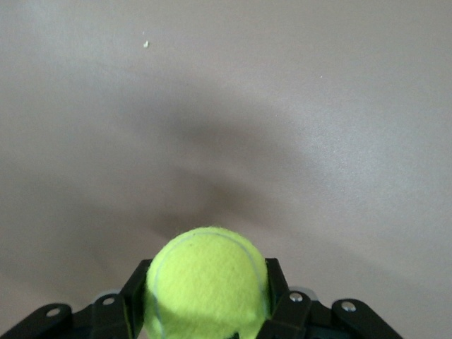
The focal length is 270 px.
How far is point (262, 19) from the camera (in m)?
0.222
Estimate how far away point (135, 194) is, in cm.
25.8
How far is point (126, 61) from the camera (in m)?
0.244
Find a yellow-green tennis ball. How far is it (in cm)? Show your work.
Location: (206, 292)
Edges: (146, 282), (267, 282)
Size in the image = 267 − 146 = 121 px
Real size ≈ 5.7 cm
Depth = focal length × real size / size in the image = 270 × 5.7 / 121 = 12.7 cm
